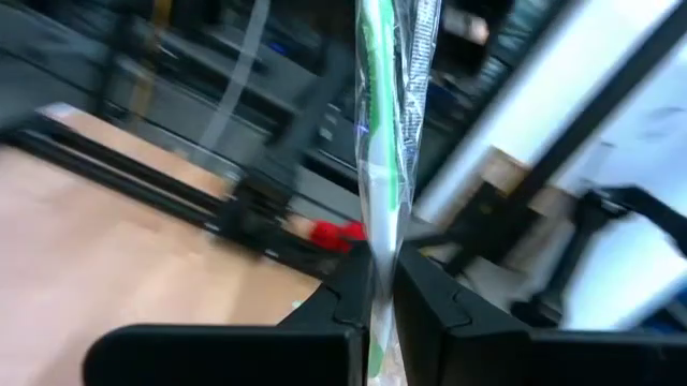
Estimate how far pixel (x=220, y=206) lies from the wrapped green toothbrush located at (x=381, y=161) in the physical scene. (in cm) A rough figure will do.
approximately 55cm
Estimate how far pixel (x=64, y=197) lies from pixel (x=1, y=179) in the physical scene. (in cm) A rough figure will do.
approximately 7cm
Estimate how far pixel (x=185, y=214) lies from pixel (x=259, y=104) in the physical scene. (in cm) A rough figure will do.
approximately 42cm
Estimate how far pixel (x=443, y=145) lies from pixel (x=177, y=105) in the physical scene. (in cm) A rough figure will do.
approximately 255cm
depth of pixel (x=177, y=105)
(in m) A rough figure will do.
approximately 2.87m
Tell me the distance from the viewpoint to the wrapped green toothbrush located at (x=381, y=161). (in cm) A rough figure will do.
approximately 11cm
